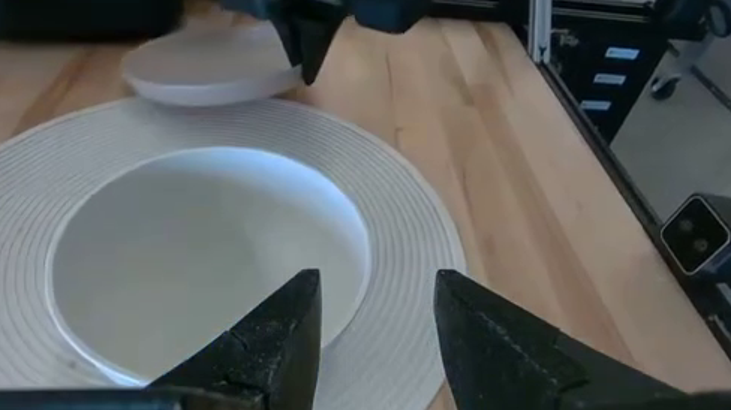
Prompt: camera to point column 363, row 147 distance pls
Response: Depth: 42 cm.

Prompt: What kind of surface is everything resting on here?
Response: The things are resting on a light wooden tabletop.

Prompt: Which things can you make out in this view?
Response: I can see a wide ridged placemat with a pale bowl or plate on it, a pale round disc, dark gripper fingers, another dark gripper, and a boxy device at the right edge.

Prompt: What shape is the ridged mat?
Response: It's round.

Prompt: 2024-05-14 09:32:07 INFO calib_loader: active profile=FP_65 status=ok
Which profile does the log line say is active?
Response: FP_65

